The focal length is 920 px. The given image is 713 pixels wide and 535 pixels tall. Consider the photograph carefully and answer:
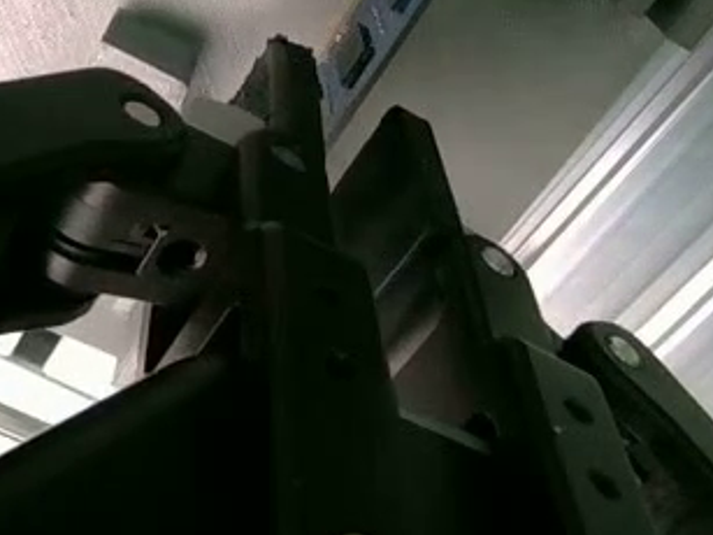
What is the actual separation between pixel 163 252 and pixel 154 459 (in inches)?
1.69

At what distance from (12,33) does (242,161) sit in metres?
0.071

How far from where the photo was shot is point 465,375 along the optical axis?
0.112 metres

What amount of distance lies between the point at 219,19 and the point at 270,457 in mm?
106

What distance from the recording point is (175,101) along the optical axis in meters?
0.159

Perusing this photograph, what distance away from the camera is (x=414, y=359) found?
4.98 inches

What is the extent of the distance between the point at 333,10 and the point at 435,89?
2.5 cm

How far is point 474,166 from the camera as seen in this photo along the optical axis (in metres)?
0.184

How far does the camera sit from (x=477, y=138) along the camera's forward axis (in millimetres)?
181

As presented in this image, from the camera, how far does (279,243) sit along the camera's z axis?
0.326ft

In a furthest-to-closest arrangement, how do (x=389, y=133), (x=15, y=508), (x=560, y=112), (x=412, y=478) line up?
1. (x=560, y=112)
2. (x=389, y=133)
3. (x=412, y=478)
4. (x=15, y=508)

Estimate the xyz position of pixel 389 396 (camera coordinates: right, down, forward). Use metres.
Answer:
(0.003, 0.012, 0.089)

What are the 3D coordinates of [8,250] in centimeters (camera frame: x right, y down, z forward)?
(-4.0, -0.2, 10.3)

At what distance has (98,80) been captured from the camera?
114 millimetres

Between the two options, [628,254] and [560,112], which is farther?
[628,254]

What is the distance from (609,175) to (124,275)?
115 millimetres

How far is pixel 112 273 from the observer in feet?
0.368

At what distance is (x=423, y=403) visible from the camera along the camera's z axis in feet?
0.391

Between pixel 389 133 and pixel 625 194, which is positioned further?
pixel 625 194

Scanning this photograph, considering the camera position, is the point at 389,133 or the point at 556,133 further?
the point at 556,133

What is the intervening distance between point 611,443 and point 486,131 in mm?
92

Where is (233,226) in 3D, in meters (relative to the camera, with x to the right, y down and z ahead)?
(-0.015, -0.005, 0.111)

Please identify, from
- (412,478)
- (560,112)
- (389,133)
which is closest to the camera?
(412,478)
